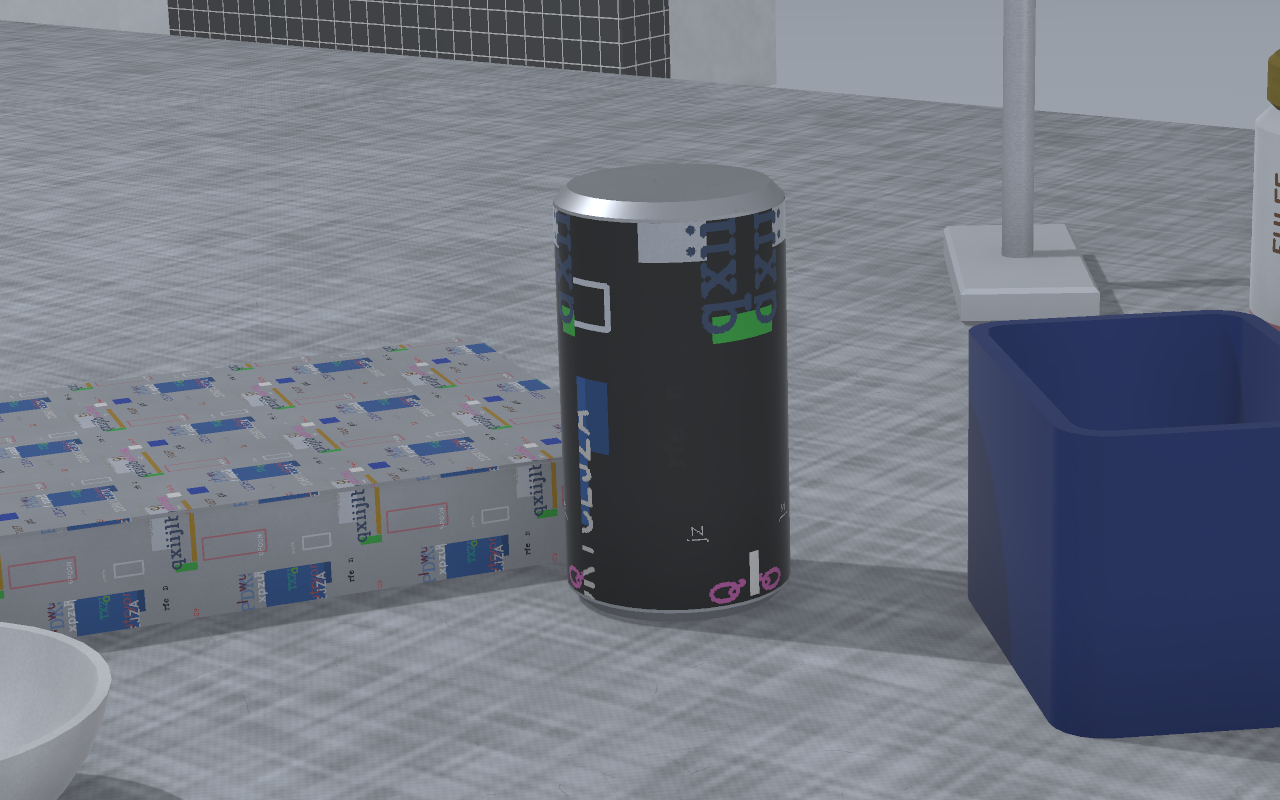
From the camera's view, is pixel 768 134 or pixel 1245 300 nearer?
pixel 1245 300

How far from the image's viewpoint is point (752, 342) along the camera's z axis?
0.76 m

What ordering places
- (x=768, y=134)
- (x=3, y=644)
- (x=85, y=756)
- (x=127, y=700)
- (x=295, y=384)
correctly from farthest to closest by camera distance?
(x=768, y=134), (x=295, y=384), (x=127, y=700), (x=3, y=644), (x=85, y=756)

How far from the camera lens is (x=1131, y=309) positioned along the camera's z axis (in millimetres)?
1117

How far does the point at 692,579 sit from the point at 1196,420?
0.508 feet

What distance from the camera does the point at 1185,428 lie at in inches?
26.20

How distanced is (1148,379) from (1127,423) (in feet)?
0.05

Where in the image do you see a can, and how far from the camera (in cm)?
(673,389), 75.1 cm

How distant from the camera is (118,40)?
2.02 metres

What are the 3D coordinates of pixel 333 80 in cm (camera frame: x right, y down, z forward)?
(-20.3, -21.2, 179.2)

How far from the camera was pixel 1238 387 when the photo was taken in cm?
77.8

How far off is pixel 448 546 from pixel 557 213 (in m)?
0.12

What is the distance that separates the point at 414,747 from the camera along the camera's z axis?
68.9 cm

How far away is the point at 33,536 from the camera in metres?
0.76

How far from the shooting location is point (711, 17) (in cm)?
592.5

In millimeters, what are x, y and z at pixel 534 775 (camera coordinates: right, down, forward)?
(-26, 93, 670)

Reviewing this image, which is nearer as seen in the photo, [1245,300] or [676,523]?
[676,523]

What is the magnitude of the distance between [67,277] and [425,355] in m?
0.35
